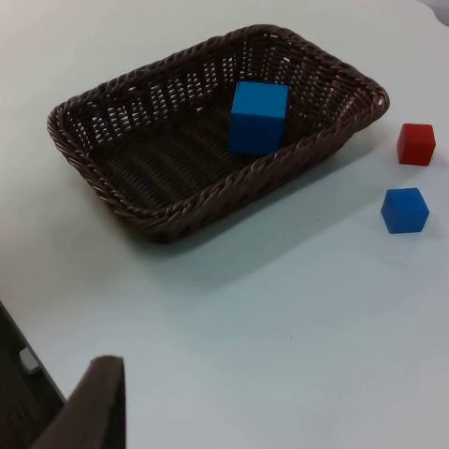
Q1. With the camera turned upside down around its lens axis, which side of the red cube @ [416, 144] would the blue cube @ [258, 111] be on, left or right?
A1. Right.

Q2. After rotating the picture half a turn, is the blue cube @ [258, 111] on the left or right of the red cube @ [416, 144]?
A2. Right.

Q3. If a gripper carried one of them right in front of its camera, which would leave more of the scene visible, the basket @ [144, 136] or the red cube @ [416, 144]?
A3. The red cube.

Q4. If you wanted to hide one of these under the other, which would go on top, the red cube @ [416, 144] or the basket @ [144, 136]?
A4. The basket.

